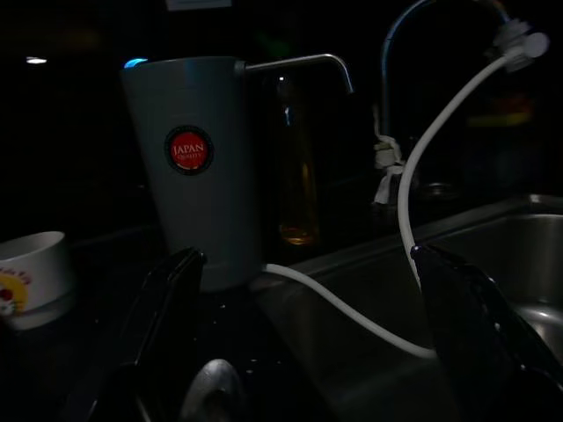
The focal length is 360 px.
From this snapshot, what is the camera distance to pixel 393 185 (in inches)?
20.19

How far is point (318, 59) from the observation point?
1.071 feet

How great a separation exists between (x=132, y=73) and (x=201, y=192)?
12.1 cm

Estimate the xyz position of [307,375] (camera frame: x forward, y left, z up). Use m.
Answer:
(0.262, -0.016, -0.121)

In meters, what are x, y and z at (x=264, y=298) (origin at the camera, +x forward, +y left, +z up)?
(0.415, 0.024, -0.102)

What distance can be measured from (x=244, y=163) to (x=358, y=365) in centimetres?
31.2

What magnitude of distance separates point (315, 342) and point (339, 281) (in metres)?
0.080

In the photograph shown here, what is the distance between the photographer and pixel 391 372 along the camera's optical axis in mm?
495

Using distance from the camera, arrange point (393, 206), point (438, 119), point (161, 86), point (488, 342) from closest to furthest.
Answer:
point (488, 342)
point (161, 86)
point (438, 119)
point (393, 206)

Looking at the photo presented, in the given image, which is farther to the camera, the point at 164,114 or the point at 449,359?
the point at 164,114

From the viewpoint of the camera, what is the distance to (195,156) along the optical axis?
1.091ft

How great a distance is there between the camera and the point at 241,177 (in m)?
0.362

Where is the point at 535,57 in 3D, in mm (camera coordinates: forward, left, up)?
(425, -296, 180)

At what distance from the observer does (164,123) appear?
0.324 metres

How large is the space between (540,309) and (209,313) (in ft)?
1.718

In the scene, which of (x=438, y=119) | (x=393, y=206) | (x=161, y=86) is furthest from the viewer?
(x=393, y=206)

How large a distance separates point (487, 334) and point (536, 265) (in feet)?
1.956

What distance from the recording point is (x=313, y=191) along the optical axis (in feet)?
1.547

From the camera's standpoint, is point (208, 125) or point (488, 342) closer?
point (488, 342)

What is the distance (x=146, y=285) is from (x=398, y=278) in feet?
1.493

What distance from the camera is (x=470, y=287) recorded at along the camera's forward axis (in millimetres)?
78

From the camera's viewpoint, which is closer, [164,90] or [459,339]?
[459,339]

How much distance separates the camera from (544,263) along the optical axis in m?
0.546
